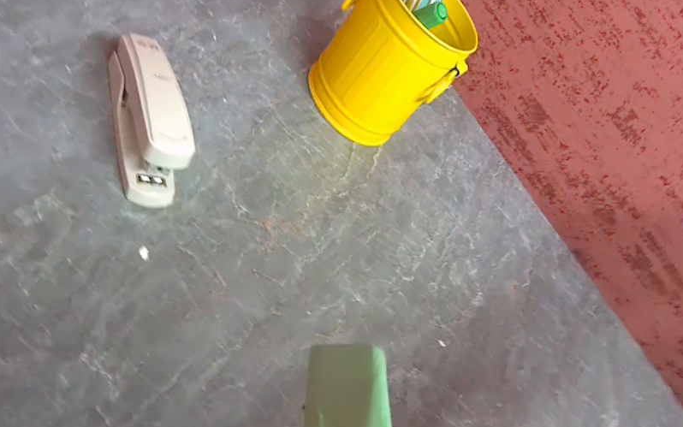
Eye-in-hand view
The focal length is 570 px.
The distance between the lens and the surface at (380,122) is 19.7 inches.
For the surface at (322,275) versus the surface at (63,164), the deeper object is the surface at (322,275).
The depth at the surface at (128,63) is 14.4 inches.
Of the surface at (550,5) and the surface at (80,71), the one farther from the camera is the surface at (550,5).
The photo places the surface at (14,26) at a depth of 14.6 inches.
